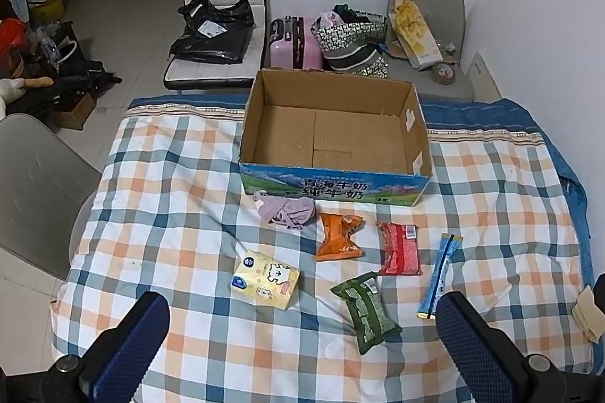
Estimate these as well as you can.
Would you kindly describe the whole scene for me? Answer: A table covered with a checked cloth holds an open cardboard box and several small items, including colourful packets and a bunched-up purple cloth. Chairs stand around the table, and some have bags and other belongings on them. Dark gripper parts are visible at the lower left and lower right of the view.
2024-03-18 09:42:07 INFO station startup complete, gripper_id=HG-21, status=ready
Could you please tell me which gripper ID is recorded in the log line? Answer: The gripper ID is HG-21.
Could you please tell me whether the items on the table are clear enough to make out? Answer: Yes, the items on the table are lit well enough and clear enough to make out.
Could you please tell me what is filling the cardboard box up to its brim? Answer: Nothing; the box looks empty.
